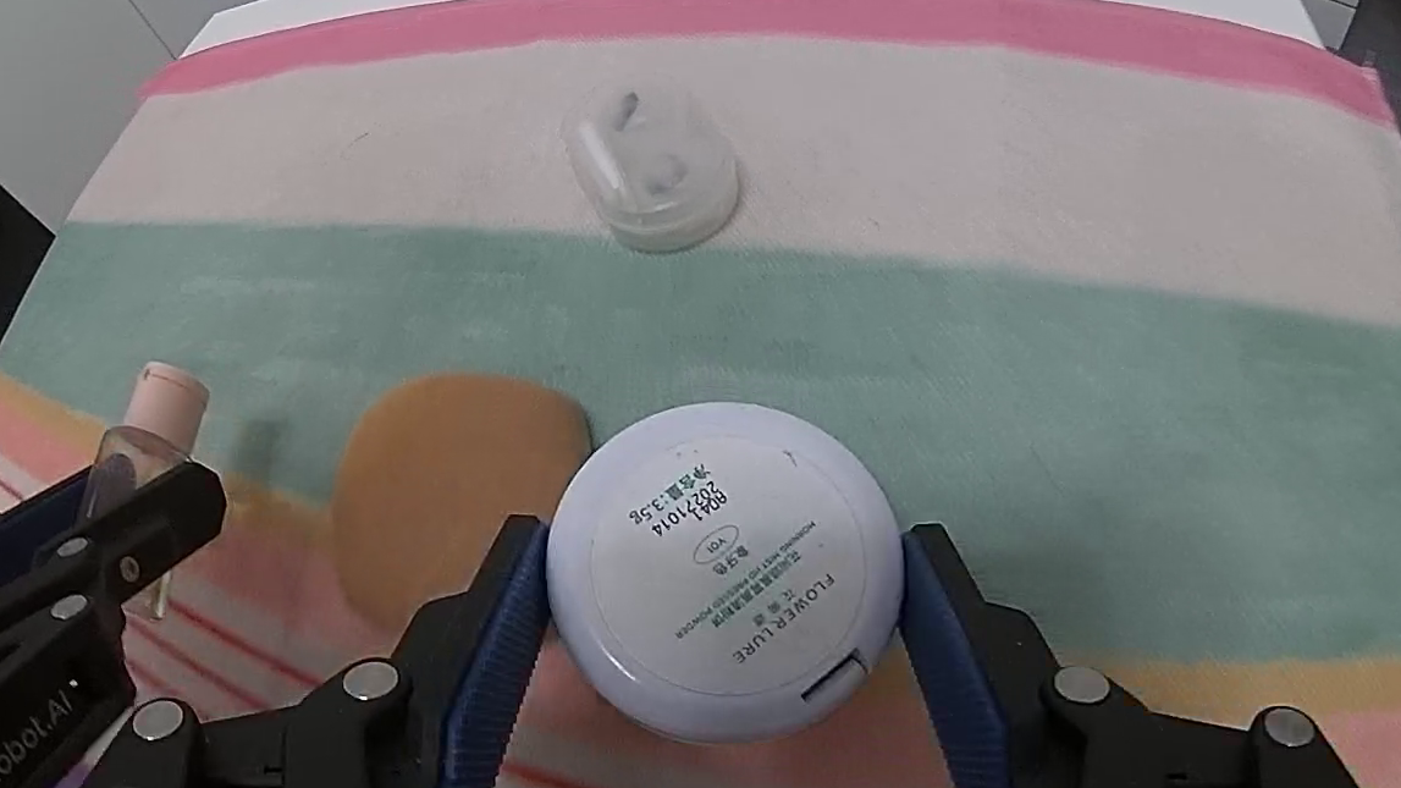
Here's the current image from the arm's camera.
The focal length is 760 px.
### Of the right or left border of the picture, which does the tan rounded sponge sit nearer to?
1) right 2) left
2) left

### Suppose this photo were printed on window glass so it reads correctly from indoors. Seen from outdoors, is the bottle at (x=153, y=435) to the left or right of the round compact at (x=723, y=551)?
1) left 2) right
2) right

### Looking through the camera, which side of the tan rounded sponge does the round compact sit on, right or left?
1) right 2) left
1) right

